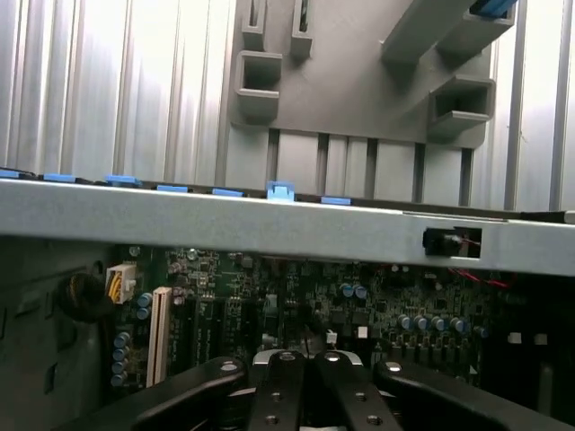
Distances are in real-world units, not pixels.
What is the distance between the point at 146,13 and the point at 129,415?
0.970 feet

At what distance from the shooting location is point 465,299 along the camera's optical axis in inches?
10.58

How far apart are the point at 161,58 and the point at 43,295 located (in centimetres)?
19.3

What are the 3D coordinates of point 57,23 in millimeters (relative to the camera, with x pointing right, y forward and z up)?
(-178, 271, 152)

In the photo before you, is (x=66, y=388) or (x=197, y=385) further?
(x=66, y=388)

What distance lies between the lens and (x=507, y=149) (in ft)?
0.964

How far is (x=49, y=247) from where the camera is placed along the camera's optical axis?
18.2 cm

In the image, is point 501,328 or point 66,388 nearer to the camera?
point 66,388

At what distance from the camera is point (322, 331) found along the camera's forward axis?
26.1 cm

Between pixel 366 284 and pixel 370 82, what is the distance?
0.159 m

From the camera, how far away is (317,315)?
0.859ft

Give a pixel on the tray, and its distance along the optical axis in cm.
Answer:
(359, 81), 28.1 cm

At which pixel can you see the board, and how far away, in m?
(296, 297), 0.262 m

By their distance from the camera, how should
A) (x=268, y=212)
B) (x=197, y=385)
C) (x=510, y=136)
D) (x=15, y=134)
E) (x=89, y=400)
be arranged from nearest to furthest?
1. (x=197, y=385)
2. (x=268, y=212)
3. (x=89, y=400)
4. (x=15, y=134)
5. (x=510, y=136)

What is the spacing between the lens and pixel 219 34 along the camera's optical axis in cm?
27.9

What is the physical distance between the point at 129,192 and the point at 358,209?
2.80 inches

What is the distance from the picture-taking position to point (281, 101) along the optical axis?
277 millimetres

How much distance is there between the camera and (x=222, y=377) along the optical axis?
0.094 metres

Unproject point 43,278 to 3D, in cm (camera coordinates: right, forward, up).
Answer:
(-12.5, 18.0, -3.0)

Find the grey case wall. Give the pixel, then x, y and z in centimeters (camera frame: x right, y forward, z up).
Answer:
[270, 229], at (-0.5, 11.0, -0.3)
